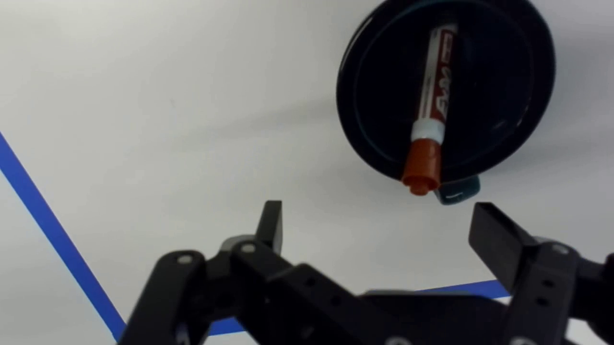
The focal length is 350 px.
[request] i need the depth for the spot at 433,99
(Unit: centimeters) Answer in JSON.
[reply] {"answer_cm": 19.2}
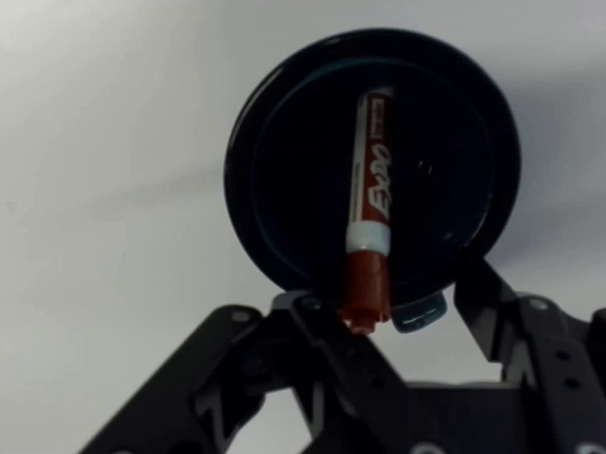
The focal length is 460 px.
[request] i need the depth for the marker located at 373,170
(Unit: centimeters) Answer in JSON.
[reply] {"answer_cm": 17.8}
